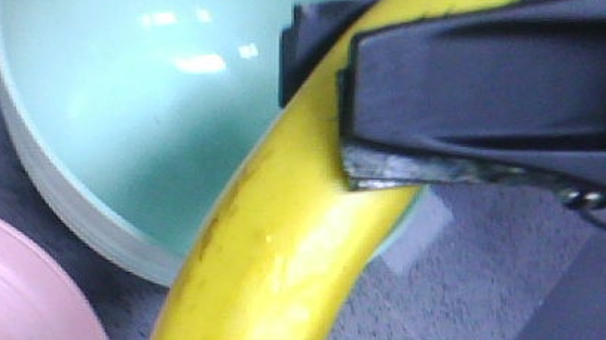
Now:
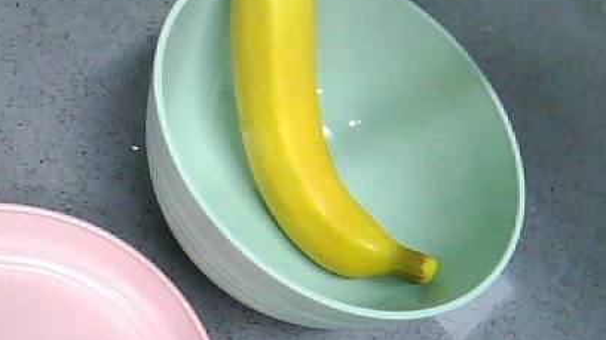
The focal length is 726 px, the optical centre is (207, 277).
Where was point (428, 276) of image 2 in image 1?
hidden
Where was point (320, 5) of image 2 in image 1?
out of view
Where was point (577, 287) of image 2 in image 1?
[504, 220]
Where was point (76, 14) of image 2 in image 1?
out of view
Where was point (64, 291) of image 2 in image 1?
out of view
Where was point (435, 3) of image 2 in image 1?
out of view
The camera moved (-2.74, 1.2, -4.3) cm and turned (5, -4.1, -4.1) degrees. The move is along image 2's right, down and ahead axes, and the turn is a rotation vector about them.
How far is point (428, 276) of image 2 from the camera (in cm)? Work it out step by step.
In image 1: hidden, so can't triangulate
Depth by eye ≈ 36.9 cm
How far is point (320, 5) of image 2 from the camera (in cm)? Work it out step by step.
In image 1: out of view, so can't triangulate
Depth by eye ≈ 39.5 cm
